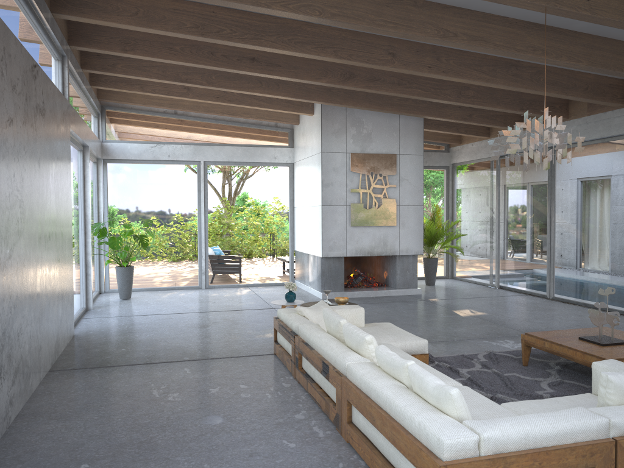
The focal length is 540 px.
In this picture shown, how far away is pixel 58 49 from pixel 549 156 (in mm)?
5636

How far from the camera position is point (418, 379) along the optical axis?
10.0ft

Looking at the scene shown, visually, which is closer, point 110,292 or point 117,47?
point 117,47

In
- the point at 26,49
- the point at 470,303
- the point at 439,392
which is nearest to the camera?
the point at 439,392

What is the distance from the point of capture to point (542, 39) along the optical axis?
6165 millimetres

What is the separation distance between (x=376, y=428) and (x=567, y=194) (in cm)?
757

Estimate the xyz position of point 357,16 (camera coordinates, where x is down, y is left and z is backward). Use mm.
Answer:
(-2240, -467, -5555)

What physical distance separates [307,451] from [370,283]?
23.9 feet

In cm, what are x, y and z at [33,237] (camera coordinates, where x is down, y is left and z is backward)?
(4, 250, -485)

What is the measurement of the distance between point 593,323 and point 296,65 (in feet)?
16.9

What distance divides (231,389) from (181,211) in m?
6.99

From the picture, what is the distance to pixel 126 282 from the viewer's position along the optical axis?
9880 mm

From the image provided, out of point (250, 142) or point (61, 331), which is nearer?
point (61, 331)

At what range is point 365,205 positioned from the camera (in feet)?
32.9

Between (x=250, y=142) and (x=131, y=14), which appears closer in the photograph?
(x=131, y=14)

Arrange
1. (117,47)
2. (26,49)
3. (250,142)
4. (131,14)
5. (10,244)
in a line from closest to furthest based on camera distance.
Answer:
1. (10,244)
2. (26,49)
3. (131,14)
4. (117,47)
5. (250,142)

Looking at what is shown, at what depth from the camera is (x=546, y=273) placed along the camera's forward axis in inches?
390

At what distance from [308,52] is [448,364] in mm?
4001

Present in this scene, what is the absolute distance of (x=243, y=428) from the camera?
3.93m

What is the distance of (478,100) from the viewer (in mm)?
8617

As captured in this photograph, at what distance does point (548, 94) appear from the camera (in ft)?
25.1

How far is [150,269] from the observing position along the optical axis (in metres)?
11.1

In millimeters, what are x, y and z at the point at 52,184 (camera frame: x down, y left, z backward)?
(-524, 2767, -5767)
